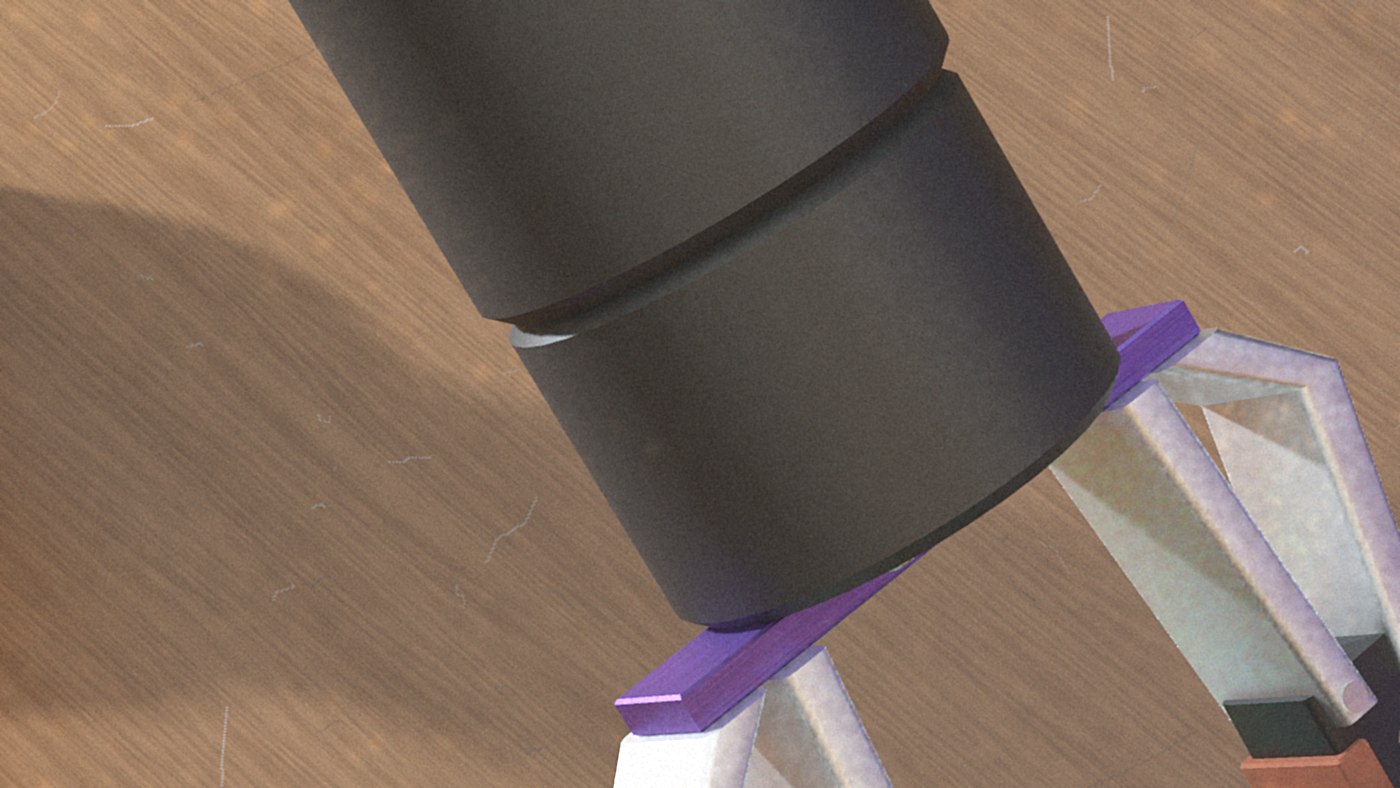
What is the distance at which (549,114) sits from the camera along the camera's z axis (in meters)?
0.584

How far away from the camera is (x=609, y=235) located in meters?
0.588

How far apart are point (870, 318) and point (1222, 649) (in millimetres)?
98

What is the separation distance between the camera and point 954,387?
0.595m

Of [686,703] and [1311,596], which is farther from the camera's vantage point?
[1311,596]

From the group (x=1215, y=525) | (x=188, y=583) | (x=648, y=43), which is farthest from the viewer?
(x=188, y=583)

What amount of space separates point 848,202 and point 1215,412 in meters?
0.101

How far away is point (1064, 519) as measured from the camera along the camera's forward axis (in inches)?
40.80

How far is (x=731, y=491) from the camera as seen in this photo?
23.58 inches

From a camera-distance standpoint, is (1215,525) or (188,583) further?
(188,583)

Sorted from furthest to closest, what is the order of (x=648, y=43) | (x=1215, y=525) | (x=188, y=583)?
(x=188, y=583) > (x=1215, y=525) > (x=648, y=43)

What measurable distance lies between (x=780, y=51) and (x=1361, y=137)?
53.9 centimetres

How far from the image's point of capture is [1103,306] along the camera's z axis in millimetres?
1073

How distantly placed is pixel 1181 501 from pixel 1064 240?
17.68 inches

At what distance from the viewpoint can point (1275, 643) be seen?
0.647 metres

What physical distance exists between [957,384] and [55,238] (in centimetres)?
53.3

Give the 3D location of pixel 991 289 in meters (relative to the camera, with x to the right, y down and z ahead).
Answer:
(0.038, -0.014, 0.600)

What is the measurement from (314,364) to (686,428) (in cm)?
47.9

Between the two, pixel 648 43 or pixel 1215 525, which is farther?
pixel 1215 525

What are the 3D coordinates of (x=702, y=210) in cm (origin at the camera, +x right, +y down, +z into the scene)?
(0.0, -2.3, 58.5)

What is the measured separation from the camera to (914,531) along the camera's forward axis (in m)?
0.596

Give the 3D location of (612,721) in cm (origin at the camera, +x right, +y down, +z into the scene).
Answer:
(-1.9, 7.2, 100.6)

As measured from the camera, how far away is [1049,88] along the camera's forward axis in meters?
1.114
